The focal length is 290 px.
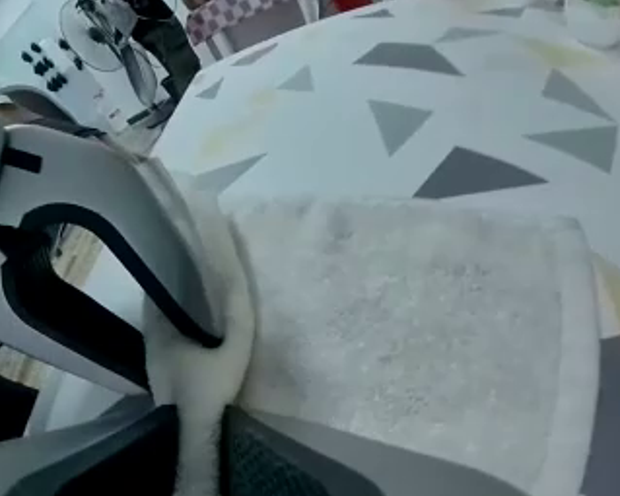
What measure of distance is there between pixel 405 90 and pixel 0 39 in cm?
428.0

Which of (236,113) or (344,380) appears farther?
(236,113)

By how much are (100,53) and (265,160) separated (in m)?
3.175

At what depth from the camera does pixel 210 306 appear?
0.106 meters

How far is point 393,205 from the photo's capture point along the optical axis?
169 millimetres

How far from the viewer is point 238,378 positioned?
0.123m

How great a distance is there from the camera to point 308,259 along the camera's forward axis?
0.524 ft

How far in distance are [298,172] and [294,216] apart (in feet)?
0.145

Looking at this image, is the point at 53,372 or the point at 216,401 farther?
the point at 53,372

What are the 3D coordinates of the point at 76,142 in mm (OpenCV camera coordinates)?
(-70, -35, 70)

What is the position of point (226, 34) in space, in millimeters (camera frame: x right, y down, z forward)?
(-483, -1537, 1809)

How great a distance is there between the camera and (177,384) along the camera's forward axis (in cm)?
10.7

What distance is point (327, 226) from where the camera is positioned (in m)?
0.170

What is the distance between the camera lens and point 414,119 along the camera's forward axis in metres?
0.212

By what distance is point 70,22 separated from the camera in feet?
5.786

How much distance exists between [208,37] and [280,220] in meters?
2.285

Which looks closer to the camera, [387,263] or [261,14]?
[387,263]
